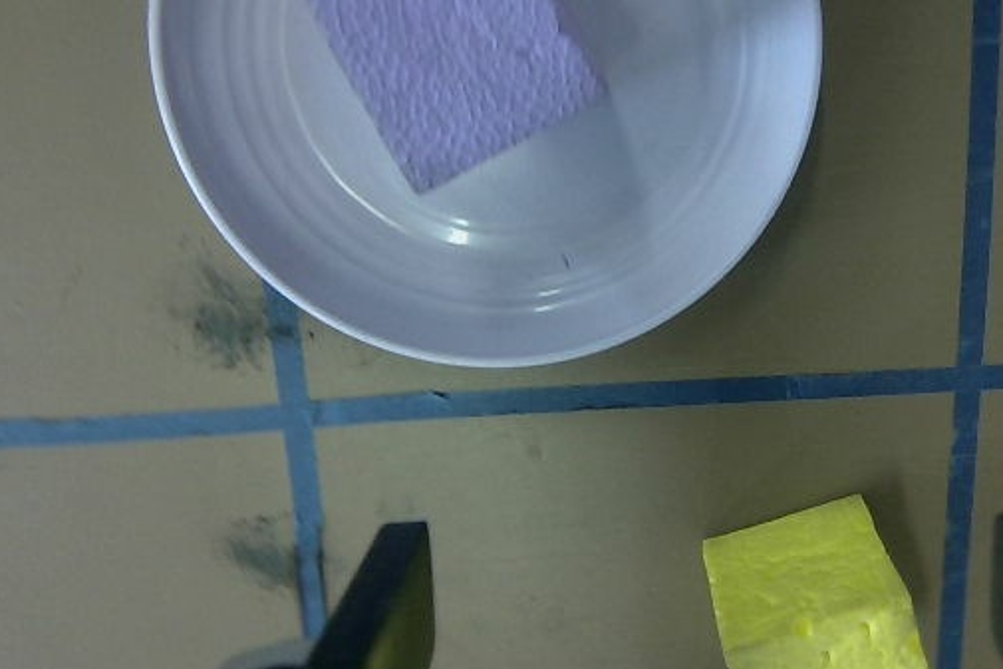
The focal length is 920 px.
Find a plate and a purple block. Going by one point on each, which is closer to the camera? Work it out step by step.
Plate: at (729, 185), depth: about 29.6 cm
Purple block: at (457, 68), depth: about 23.1 cm
Compare the depths: 23.1 < 29.6
Closer: purple block
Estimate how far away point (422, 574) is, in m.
0.138
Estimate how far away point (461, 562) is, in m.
0.336
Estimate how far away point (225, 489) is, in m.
0.325
